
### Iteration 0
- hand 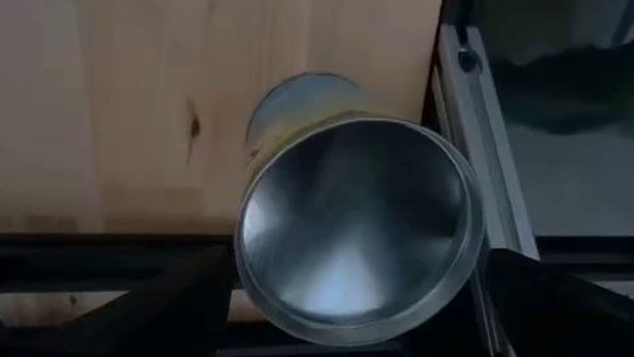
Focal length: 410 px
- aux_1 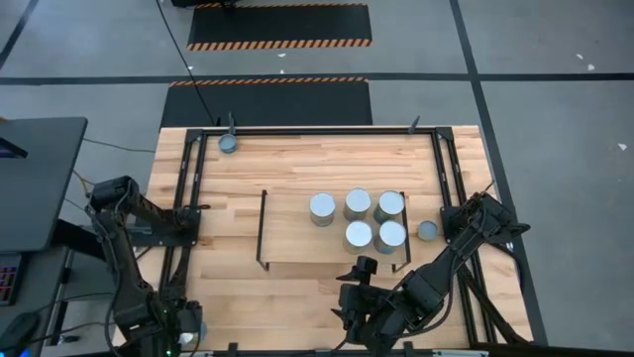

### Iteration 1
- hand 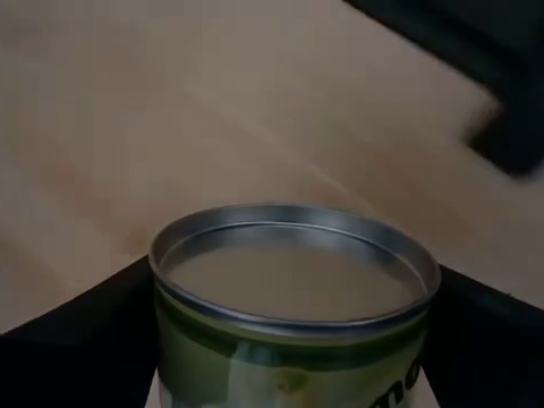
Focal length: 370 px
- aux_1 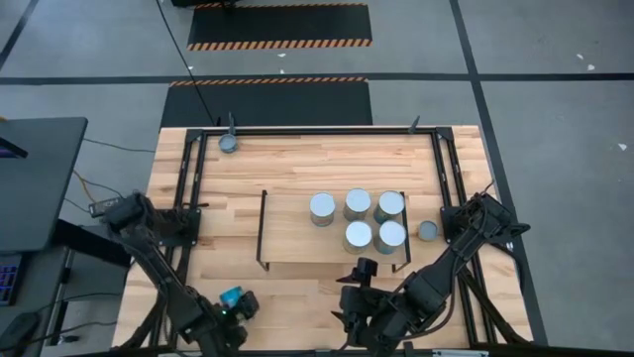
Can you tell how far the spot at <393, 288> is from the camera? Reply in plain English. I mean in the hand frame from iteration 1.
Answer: The depth of the spot at <393, 288> is 9.3 cm.
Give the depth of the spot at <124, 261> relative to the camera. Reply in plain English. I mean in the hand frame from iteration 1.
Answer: The distance from the camera to the spot at <124, 261> comes out to 19.4 cm.
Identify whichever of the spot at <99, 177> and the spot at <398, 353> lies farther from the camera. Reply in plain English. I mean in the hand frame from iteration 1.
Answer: Depth comparison of the spot at <99, 177> and the spot at <398, 353>: the farther is the spot at <99, 177>.
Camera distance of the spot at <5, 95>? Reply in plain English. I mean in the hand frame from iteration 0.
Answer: The distance between the lens and the spot at <5, 95> is 17.4 cm.
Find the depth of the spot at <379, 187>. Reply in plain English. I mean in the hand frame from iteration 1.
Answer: The distance from the camera to the spot at <379, 187> is 15.8 cm.
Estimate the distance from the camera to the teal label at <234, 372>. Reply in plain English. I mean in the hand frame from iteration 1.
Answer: Relative to the camera, the teal label at <234, 372> sits at a depth of 6.9 cm.
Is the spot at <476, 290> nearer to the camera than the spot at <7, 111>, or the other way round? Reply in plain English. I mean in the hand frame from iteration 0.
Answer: Looking at the spot at <7, 111> and the spot at <476, 290>, what sits nearer the lens is the spot at <476, 290>.
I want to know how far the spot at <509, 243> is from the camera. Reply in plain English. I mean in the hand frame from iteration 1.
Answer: The z-distance from the camera to the spot at <509, 243> is 14.9 cm.
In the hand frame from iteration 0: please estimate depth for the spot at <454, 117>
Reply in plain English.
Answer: The spot at <454, 117> sits 17.2 cm from the camera.
